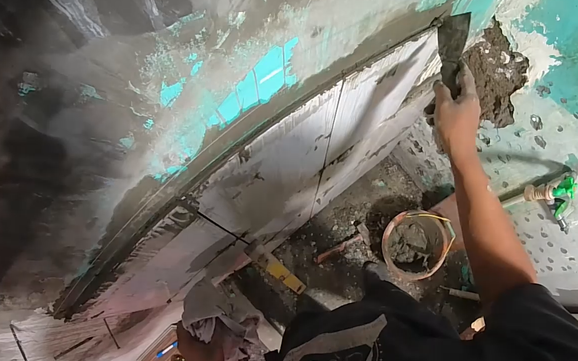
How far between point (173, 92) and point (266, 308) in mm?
1229

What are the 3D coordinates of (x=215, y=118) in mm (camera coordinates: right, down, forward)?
(-74, -59, 292)

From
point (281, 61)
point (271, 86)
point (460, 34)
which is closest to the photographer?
point (281, 61)

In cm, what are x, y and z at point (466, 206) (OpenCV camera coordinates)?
(23.0, 3.3, 35.6)

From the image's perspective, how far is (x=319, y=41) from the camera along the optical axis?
0.296 meters

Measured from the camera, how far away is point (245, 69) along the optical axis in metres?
0.261

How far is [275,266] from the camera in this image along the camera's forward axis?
97.2cm

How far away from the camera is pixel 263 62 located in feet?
0.890

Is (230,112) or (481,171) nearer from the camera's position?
(230,112)

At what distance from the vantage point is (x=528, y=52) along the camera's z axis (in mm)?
516

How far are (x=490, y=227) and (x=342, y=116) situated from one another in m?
0.295

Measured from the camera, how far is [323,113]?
443mm

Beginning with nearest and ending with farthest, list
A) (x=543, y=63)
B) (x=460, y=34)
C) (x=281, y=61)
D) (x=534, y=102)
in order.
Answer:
(x=281, y=61), (x=460, y=34), (x=543, y=63), (x=534, y=102)

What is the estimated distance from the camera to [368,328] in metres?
0.312

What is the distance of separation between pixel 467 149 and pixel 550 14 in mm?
445

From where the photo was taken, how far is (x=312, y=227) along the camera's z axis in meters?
1.399

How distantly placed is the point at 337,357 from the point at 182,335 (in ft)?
1.047

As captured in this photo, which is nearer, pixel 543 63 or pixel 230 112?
pixel 230 112

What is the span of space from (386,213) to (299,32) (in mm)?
1271

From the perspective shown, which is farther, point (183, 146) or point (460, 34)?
point (460, 34)

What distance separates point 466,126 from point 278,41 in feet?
0.842

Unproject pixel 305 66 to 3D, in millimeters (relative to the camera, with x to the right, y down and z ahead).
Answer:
(14, -125, 323)

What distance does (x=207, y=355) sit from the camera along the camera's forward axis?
0.462 meters
